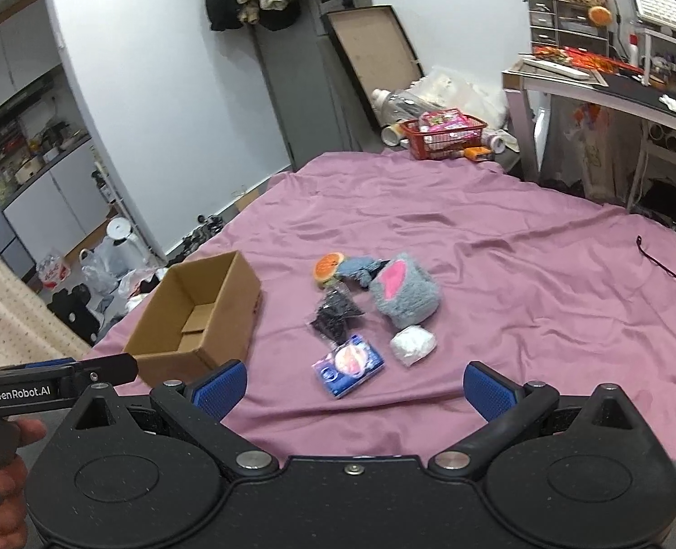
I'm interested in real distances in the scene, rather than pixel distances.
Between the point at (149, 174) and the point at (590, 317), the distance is 161.3 cm.
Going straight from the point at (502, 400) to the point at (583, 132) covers 93.5 cm.
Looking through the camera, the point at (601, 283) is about 37.5 cm away.
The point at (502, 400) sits 9.3 cm from the camera.
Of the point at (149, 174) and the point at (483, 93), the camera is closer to the point at (483, 93).
